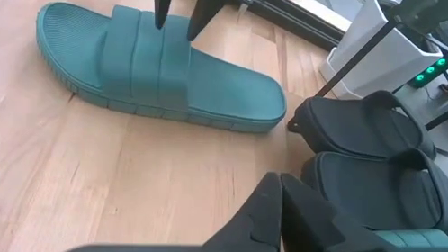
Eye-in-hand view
- Does a 0.06 m opening suffice to grasp the teal slide seen at (226, 91) across its width? (Y/N)
- N
- Report the depth value at the teal slide seen at (226, 91). Give it in metres.
- 0.326 m
- Can u tell how long the teal slide seen at (226, 91) is
Give it in metres.
- 0.250 m
